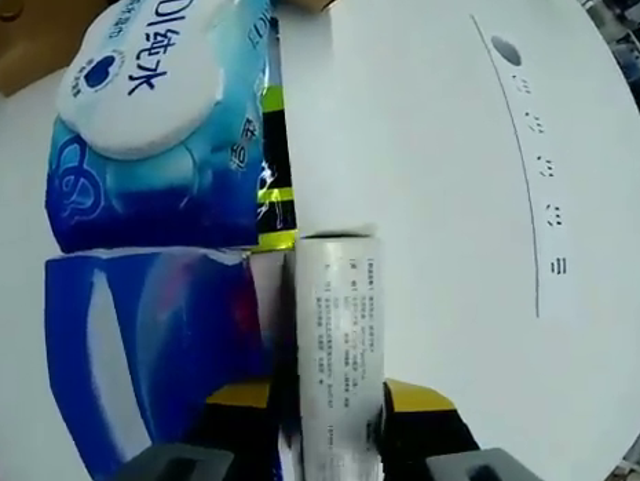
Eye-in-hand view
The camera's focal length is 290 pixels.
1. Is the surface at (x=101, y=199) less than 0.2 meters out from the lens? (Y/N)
Y.
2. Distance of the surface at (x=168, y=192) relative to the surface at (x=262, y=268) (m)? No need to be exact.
0.06
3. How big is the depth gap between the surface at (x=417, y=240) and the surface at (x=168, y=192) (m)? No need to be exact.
0.07
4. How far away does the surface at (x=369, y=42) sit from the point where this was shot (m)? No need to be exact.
0.17
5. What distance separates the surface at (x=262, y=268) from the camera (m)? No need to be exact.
0.14
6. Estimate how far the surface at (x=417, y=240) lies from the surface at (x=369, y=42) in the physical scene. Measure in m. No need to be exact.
0.14
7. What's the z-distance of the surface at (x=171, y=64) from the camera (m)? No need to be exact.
0.08
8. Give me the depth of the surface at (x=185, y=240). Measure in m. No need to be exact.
0.10
